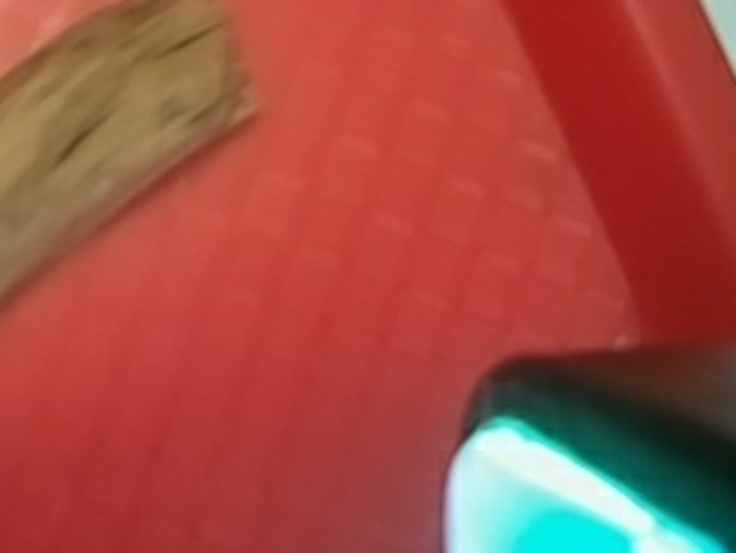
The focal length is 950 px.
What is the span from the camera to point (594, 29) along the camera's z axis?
132mm

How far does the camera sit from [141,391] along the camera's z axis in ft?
0.408

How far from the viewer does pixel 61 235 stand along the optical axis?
11.8 cm

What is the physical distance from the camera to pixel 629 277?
0.145m

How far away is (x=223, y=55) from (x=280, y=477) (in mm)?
57

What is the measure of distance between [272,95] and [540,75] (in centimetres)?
3.8

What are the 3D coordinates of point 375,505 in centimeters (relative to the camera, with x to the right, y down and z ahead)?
(0.1, 3.1, 13.6)

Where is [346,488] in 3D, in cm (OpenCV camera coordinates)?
(-0.3, 2.9, 13.4)

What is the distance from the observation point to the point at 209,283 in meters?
0.126

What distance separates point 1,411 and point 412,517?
2.28 inches

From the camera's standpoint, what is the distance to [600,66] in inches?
5.27

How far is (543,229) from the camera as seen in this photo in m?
0.141

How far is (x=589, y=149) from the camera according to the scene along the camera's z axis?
0.460 ft

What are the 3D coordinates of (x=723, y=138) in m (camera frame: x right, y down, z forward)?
(0.045, -0.018, 0.131)

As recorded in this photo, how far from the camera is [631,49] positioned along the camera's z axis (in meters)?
0.130
